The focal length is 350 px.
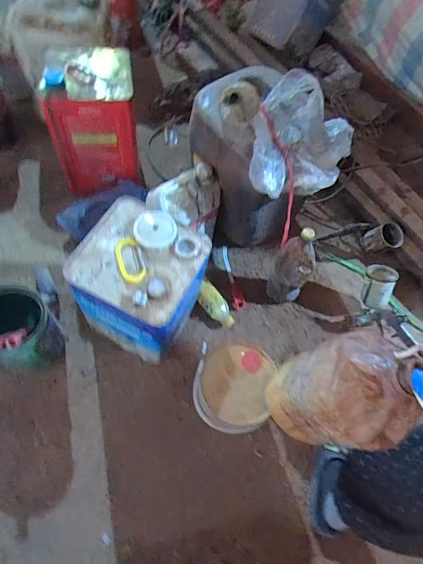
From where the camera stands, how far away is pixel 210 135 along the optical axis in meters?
0.83

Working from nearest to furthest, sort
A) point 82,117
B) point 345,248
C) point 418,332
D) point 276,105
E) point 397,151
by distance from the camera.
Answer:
point 276,105, point 82,117, point 418,332, point 345,248, point 397,151

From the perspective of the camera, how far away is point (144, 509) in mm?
800

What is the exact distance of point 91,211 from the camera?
39.22 inches

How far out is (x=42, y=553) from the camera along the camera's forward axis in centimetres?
73.6

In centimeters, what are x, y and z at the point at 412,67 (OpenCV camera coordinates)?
(70.2, -75.1, 120.9)

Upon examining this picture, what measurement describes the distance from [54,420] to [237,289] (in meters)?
0.60

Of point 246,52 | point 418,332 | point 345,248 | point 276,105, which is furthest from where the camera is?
point 246,52

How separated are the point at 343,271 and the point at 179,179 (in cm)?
58.7

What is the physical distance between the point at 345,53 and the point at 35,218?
51.08 inches

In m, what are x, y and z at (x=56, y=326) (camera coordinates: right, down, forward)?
(-0.415, 0.120, 0.925)

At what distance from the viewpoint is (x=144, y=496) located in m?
0.81

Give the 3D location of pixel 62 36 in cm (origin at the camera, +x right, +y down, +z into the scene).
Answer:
(-44.7, -73.6, 103.6)

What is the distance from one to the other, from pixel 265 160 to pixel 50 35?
2.576 feet

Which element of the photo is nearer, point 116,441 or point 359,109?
point 116,441

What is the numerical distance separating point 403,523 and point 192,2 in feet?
6.06

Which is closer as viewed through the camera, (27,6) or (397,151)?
(27,6)

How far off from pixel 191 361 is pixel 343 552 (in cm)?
56.2

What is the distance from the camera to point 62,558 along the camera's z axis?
2.406ft

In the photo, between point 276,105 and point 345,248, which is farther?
point 345,248

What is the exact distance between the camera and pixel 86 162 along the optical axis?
105.1 centimetres

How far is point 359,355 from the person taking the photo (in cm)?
46.1

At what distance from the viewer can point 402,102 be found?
130.0 cm
